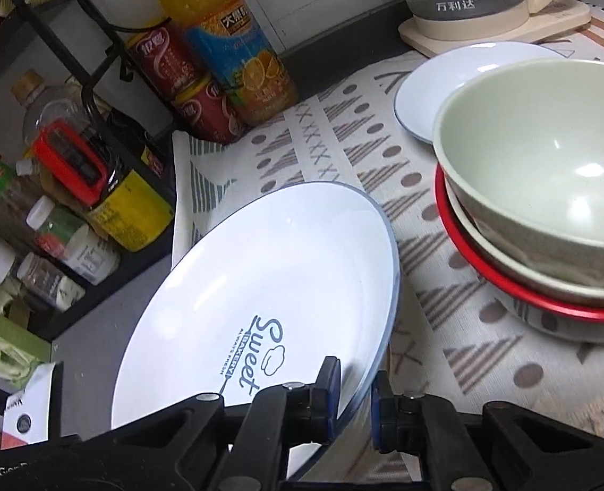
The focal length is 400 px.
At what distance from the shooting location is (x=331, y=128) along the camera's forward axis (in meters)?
0.416

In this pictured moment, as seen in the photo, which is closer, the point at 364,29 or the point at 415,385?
the point at 415,385

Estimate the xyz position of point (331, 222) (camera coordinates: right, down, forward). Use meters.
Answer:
(0.015, -0.012, 0.204)

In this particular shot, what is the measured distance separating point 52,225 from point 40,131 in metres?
0.128

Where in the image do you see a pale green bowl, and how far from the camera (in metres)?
(589, 160), 0.191 metres

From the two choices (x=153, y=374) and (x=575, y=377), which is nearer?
(x=575, y=377)

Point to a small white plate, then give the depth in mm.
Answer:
(457, 70), 348 mm

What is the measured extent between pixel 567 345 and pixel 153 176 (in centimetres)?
37.1

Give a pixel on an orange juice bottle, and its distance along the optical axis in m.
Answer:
[217,28], 0.388 m

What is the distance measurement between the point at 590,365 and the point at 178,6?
0.492m

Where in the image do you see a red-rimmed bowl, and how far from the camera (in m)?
[583,309], 0.122 m

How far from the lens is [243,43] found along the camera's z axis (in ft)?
1.346

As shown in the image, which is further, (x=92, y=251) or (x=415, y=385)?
(x=92, y=251)

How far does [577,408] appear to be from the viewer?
0.163 m

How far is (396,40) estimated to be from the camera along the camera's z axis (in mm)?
471

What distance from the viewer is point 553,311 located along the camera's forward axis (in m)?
0.129

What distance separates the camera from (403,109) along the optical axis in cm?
32.9

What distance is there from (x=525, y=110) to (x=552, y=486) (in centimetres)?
21.1

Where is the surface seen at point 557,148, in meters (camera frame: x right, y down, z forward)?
(0.151, -0.062, 0.198)

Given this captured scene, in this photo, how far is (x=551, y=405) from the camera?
171mm

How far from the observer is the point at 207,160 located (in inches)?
18.17
